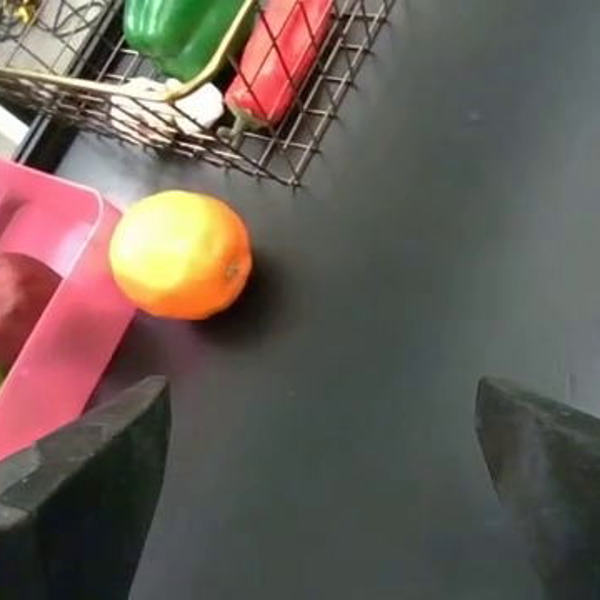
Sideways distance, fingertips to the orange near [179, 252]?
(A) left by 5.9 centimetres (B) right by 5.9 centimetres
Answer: (A)
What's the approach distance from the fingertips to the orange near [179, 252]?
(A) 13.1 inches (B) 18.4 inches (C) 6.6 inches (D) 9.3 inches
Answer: (C)
